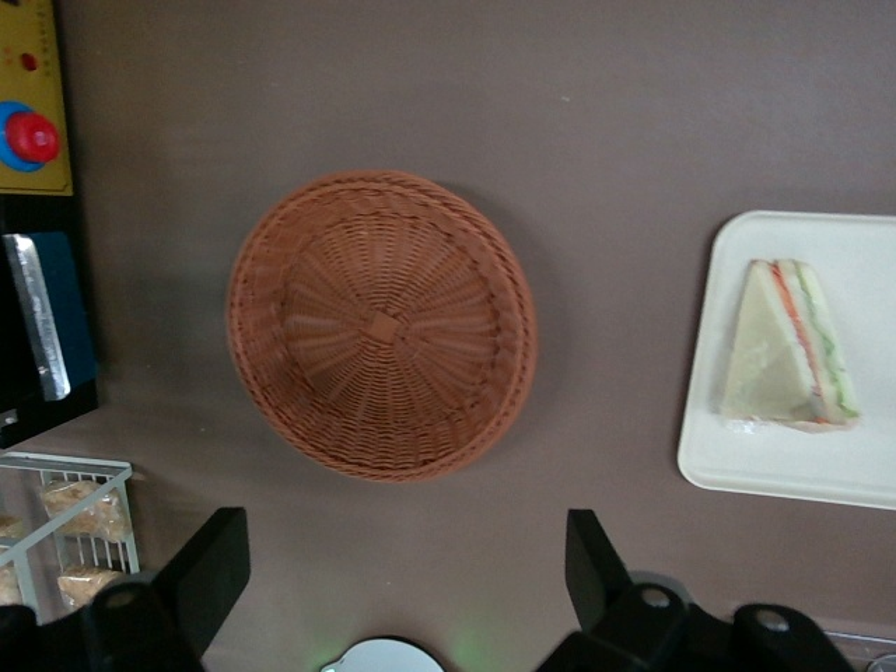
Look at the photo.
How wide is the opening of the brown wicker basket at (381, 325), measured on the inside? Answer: Around 27.4 centimetres.
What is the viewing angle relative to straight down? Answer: Around 18 degrees.
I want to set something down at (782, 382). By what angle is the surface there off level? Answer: Around 14 degrees.
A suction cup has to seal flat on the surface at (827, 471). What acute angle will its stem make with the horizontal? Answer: Around 89 degrees.
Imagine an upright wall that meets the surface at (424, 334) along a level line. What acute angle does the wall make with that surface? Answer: Around 89 degrees.
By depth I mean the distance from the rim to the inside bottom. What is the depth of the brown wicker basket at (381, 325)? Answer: Around 4.3 centimetres.
